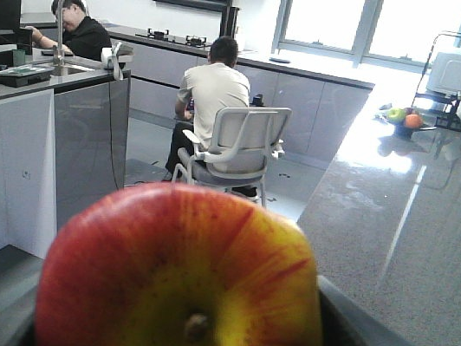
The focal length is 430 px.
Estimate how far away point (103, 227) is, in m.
0.093
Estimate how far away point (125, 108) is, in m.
2.385
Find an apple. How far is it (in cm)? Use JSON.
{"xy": [182, 313], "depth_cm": 9.3}
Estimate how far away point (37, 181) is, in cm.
205.7
